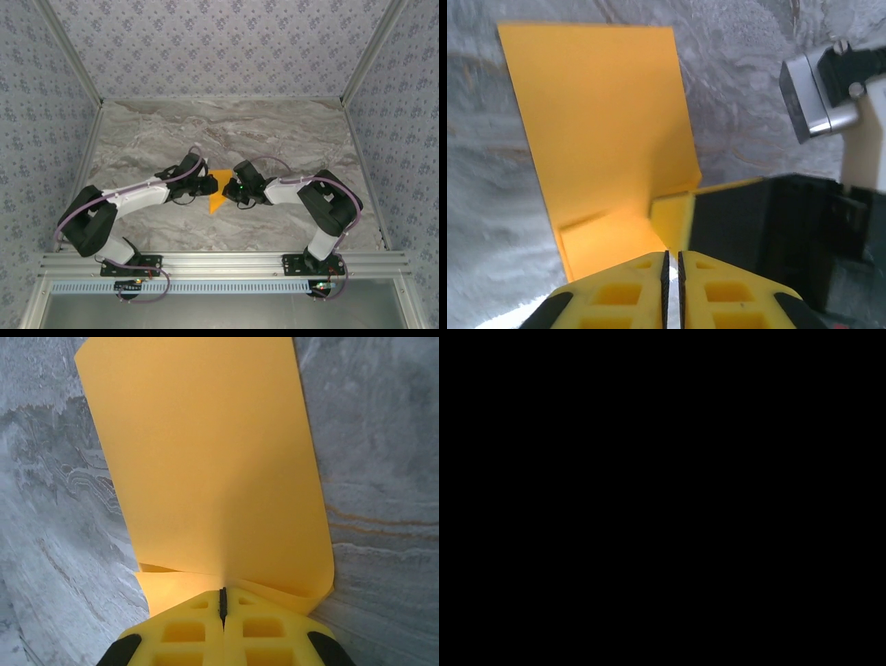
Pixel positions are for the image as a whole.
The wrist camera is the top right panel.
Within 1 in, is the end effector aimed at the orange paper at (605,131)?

no

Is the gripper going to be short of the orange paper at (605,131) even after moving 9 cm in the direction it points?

no

